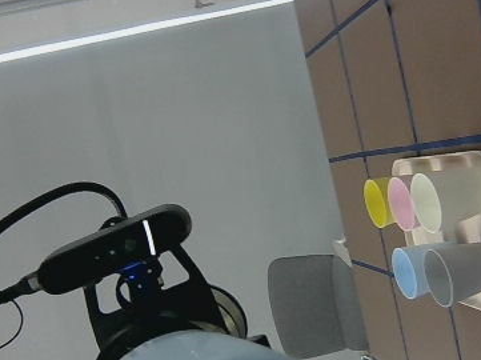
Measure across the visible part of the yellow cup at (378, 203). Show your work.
True size ≈ 7.5 cm
Edges: (375, 179), (381, 227)
Apparent size = √((381 − 375)² + (227 − 179)²) = 48 px
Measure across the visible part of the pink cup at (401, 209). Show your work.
True size ≈ 7.8 cm
Edges: (398, 176), (404, 229)
Apparent size = √((404 − 398)² + (229 − 176)²) = 53 px
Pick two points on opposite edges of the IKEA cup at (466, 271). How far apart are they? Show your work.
True size ≈ 6.7 cm
Edges: (453, 244), (477, 292)
Apparent size = √((477 − 453)² + (292 − 244)²) = 54 px
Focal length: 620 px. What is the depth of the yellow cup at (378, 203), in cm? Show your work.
Depth = focal length × true size / apparent size = 620 × 7.5 / 48 = 96.9 cm
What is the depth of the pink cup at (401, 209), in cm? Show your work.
Depth = focal length × true size / apparent size = 620 × 7.8 / 53 = 91.2 cm
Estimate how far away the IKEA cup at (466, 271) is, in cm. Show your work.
Depth = focal length × true size / apparent size = 620 × 6.7 / 54 = 76.9 cm
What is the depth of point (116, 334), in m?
0.331
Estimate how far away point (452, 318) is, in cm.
98.6
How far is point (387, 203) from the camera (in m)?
0.935
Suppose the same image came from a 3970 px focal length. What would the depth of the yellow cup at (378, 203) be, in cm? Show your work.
Depth = focal length × true size / apparent size = 3970 × 7.5 / 48 = 620.3 cm
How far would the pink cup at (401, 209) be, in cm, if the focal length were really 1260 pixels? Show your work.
Depth = focal length × true size / apparent size = 1260 × 7.8 / 53 = 185.4 cm
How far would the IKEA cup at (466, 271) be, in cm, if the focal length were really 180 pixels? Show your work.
Depth = focal length × true size / apparent size = 180 × 6.7 / 54 = 22.3 cm
